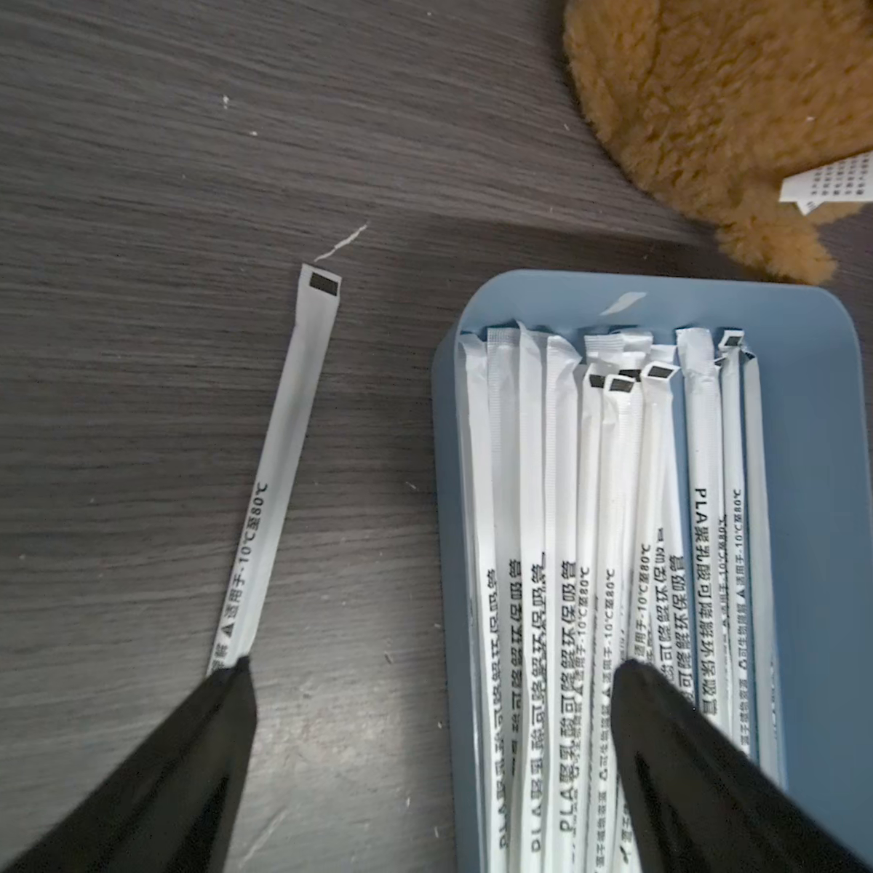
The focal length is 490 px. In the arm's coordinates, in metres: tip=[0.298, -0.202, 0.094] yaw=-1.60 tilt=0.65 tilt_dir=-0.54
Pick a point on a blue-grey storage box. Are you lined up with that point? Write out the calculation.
Blue-grey storage box: pixel (796, 325)
Where the gripper would land if lowered vertically: (341, 598)
Offset right in the picture ≈ 0.191 m
Offset up in the picture ≈ 0.101 m
Picture right, in the arm's axes = (cos(yaw), sin(yaw)) = (cos(-1.60), sin(-1.60)) = (-0.029, -1.000)
Picture up, in the arm's axes = (-sin(yaw), cos(yaw)) = (1.000, -0.029)
Move = offset right · picture right + offset up · picture up = 0.191 · (-0.029, -1.000) + 0.101 · (1.000, -0.029) = (0.095, -0.194) m
Target = tip + move = (0.298, -0.202) + (0.095, -0.194) = (0.393, -0.396) m
Length of the move = √(0.095² + (-0.194)²) = 0.216 m
Lined up (within 0.02 m)? 0.216 ≥ 0.02, so no
